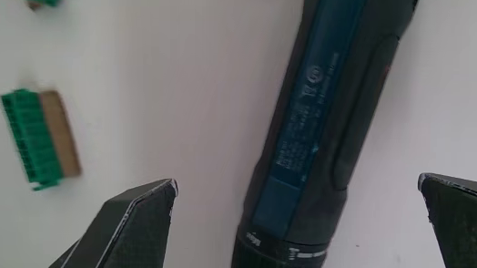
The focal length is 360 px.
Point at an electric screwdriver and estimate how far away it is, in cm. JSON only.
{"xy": [334, 103], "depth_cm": 11.9}
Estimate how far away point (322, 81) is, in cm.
11.9
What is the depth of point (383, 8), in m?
0.113
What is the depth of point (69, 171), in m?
0.180
